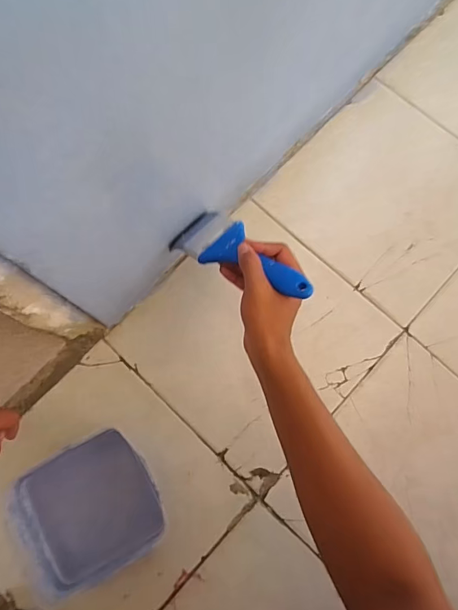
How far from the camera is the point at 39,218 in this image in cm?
31.3

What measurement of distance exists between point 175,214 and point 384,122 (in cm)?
39.3

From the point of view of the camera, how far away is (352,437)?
56.4cm

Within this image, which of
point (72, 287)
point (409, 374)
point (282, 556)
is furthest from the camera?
point (409, 374)

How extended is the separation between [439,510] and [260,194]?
0.50 metres

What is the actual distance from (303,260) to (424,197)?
214 millimetres

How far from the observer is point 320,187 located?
2.124 feet

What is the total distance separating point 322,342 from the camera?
0.59 metres

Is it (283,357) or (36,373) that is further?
(36,373)

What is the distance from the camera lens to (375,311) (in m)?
0.60

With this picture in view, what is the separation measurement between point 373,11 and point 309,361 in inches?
17.93

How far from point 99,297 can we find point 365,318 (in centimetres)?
36.3

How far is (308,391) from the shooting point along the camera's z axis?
16.64 inches

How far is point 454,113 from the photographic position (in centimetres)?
68.2

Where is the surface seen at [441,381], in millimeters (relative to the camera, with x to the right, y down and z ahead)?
(292, 105, 575)

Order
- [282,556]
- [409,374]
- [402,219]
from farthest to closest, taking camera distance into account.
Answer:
[402,219] > [409,374] > [282,556]

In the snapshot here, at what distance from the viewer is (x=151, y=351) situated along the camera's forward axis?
585 mm

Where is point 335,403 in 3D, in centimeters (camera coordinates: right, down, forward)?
(14.5, 13.3, 57.0)

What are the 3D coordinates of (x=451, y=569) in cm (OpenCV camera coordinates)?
(27.8, 33.1, 52.2)

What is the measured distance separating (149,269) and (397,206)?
15.18 inches

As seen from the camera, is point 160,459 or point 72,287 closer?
point 72,287

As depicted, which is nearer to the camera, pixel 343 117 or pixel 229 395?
pixel 229 395

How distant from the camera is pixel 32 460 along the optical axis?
550 millimetres
